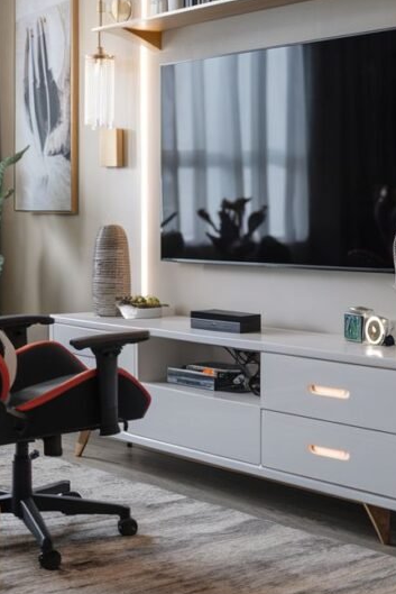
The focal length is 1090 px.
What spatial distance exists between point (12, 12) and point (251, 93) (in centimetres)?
223

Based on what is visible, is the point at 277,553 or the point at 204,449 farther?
the point at 204,449

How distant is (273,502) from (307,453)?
0.35m

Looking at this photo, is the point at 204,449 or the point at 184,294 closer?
the point at 204,449

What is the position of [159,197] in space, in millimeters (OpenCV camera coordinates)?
(-174, -455, 4945)

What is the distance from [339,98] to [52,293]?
2.34 metres

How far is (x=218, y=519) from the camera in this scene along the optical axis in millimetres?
3653

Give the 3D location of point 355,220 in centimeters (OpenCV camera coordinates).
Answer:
(56, -27, 390)

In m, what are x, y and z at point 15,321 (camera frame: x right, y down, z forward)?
(-0.61, 0.08, 3.68)

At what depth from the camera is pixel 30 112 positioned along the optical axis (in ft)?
19.2

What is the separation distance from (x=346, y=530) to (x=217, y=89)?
190 cm

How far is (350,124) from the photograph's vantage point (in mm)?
3887

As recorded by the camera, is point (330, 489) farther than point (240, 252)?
No

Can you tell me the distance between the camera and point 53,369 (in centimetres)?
368

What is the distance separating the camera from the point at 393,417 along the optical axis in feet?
10.9

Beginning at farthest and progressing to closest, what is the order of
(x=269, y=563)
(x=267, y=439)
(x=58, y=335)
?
(x=58, y=335)
(x=267, y=439)
(x=269, y=563)

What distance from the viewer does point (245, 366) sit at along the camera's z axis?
422 cm

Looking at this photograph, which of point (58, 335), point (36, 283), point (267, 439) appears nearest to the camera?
point (267, 439)

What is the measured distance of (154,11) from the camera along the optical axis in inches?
183

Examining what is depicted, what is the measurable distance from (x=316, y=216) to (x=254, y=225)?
362mm

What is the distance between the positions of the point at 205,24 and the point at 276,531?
7.30 ft

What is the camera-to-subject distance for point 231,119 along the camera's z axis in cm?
442

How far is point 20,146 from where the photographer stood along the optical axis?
19.6ft
